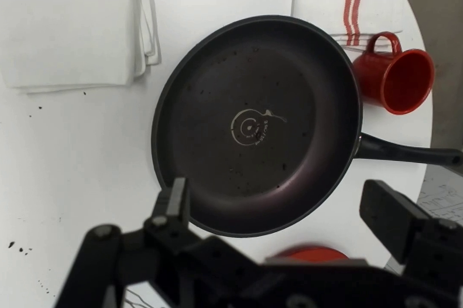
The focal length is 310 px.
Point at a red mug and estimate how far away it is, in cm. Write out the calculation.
Pixel: (395, 81)
Edges: (359, 56), (428, 94)
Size in the image = sqrt((428 - 359)^2 + (94 - 56)^2) = 79 px
Real size ≈ 11.1 cm
Depth = focal length * real size / size in the image = 310 * 11.1 / 79 = 43.6 cm
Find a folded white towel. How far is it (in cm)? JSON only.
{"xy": [65, 42], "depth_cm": 36.2}
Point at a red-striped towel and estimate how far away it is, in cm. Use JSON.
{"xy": [352, 21], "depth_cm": 46.6}
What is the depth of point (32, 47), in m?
0.36
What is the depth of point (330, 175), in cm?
48.9
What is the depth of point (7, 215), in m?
0.42
